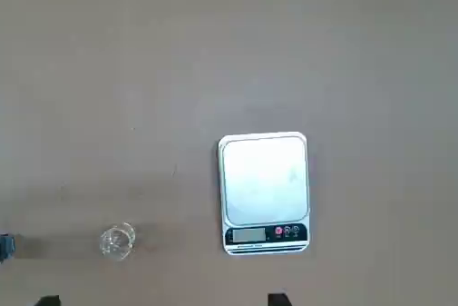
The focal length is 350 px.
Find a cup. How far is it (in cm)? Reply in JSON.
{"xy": [116, 241], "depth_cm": 61.2}
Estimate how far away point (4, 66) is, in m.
0.587
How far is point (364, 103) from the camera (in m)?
0.593
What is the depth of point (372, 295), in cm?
61.9
